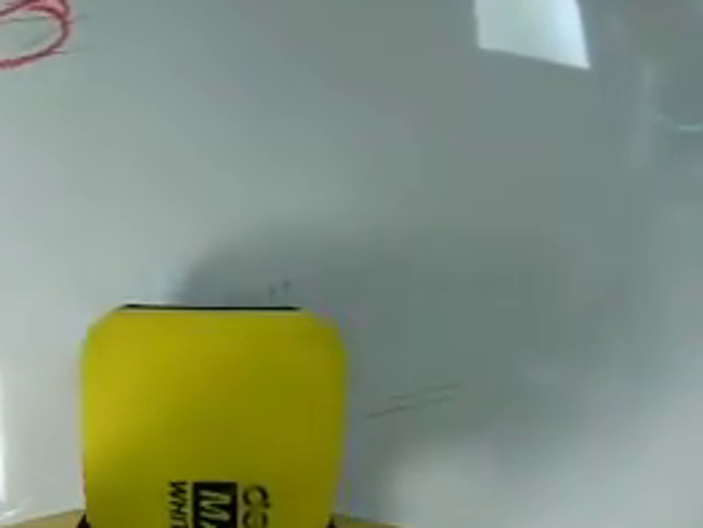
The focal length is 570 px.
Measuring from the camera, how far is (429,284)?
0.522ft

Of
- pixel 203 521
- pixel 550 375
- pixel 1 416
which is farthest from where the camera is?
pixel 550 375

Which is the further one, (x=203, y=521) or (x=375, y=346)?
(x=375, y=346)

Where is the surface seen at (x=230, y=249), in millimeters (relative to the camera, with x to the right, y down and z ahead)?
(-32, -4, 146)

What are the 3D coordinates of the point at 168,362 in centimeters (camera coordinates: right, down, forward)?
(-3.0, 1.7, 9.1)

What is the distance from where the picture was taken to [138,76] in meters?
0.141

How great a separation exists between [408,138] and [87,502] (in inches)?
4.83

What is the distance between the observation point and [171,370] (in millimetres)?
91

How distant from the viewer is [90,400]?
3.40 inches

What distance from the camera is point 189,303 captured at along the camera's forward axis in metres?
0.144

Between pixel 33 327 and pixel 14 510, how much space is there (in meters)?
0.056

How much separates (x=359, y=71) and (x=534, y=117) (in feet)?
0.189

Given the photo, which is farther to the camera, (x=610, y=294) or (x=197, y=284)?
(x=610, y=294)

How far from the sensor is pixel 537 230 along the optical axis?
0.551ft

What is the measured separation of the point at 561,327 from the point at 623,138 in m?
0.068

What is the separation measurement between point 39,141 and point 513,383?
0.153 metres

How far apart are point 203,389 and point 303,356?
1.8cm

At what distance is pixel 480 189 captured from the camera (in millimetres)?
163

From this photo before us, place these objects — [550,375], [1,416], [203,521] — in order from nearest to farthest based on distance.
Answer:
[203,521] < [1,416] < [550,375]

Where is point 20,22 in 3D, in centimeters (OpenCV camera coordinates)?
(-9.1, -7.2, 13.3)

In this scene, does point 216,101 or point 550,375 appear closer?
point 216,101

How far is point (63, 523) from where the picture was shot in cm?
8.2

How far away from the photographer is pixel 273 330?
0.097 meters
